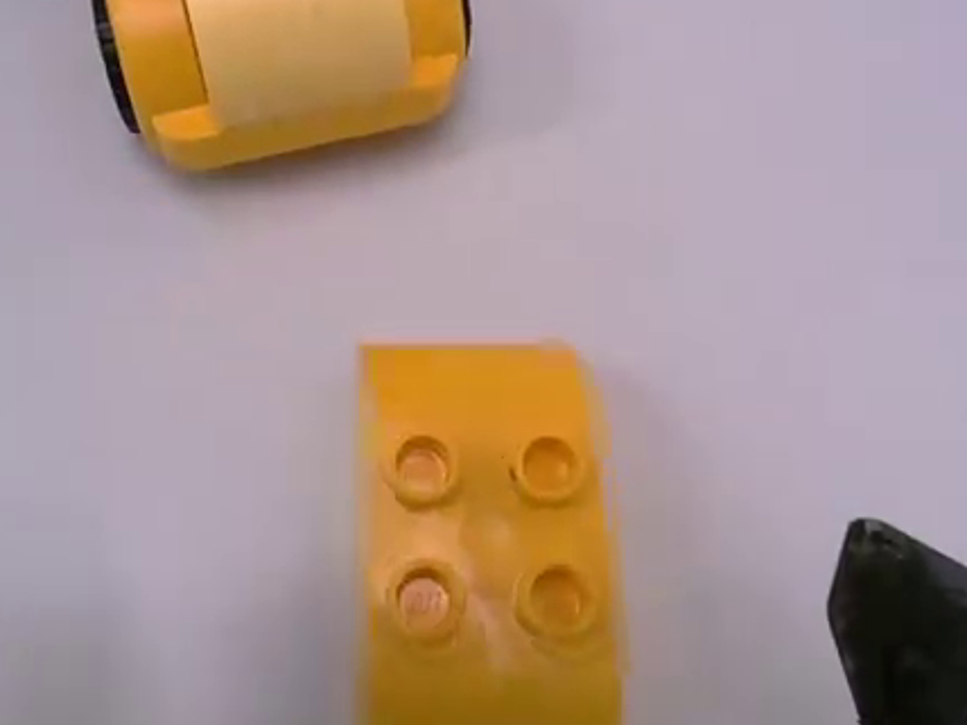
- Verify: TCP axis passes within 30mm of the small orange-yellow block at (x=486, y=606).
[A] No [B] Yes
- [B] Yes
